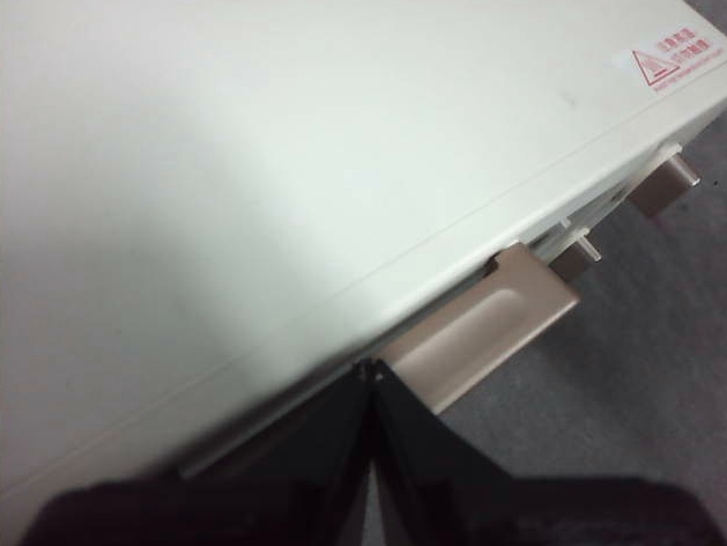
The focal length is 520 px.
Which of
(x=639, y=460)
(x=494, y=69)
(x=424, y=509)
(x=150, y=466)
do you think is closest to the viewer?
(x=424, y=509)

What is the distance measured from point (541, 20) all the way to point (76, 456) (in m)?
0.208

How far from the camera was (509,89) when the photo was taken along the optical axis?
0.601 feet

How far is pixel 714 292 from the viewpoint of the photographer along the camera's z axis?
42.5 cm

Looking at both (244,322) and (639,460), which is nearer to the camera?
(244,322)

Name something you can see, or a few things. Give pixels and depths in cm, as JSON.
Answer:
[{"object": "narrow point", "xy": [368, 377], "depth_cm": 11.9}]

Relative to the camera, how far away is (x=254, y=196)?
150 mm

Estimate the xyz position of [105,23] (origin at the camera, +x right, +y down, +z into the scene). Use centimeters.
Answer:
(-8.1, -7.8, 16.6)

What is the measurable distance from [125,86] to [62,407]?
0.094 meters

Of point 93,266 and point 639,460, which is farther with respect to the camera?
point 639,460

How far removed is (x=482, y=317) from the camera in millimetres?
154

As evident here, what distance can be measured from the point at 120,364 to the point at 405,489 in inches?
3.08

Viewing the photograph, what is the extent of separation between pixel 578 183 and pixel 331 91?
86 millimetres

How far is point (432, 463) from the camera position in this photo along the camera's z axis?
0.270 ft

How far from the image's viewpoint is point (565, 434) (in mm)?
350

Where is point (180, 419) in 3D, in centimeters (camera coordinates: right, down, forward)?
(-4.2, 3.4, 12.3)

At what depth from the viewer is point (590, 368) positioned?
37.5 centimetres

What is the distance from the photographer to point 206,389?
126mm
